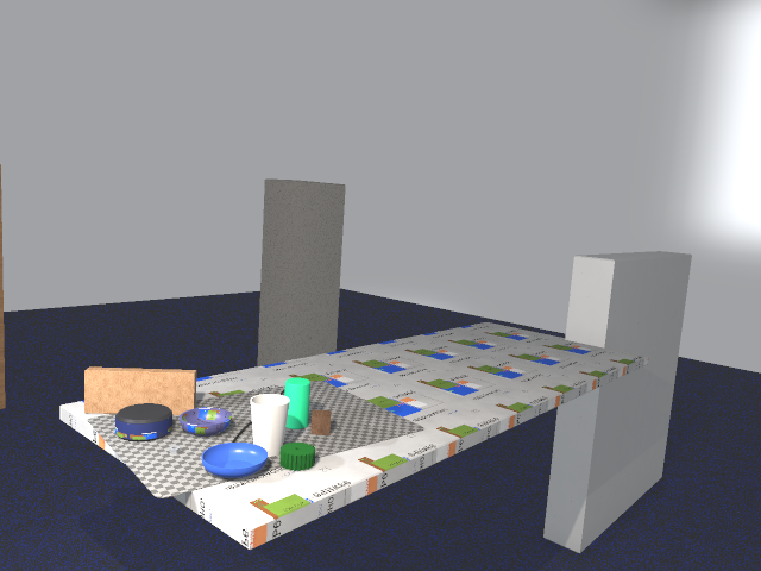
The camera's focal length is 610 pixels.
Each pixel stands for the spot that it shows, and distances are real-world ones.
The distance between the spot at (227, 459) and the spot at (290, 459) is 96 millimetres.
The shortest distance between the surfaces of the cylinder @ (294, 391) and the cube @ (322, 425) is 8 millimetres.
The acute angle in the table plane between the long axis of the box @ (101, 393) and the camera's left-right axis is 7°.
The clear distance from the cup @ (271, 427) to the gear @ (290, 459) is 14 millimetres.
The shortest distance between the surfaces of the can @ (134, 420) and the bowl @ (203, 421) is 11 millimetres.
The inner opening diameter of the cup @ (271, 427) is 55 millimetres.
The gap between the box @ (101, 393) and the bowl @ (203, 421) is 37 millimetres.
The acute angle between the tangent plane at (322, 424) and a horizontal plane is 90°.
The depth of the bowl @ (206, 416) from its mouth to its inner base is 21 millimetres.
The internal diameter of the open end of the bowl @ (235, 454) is 88 millimetres.
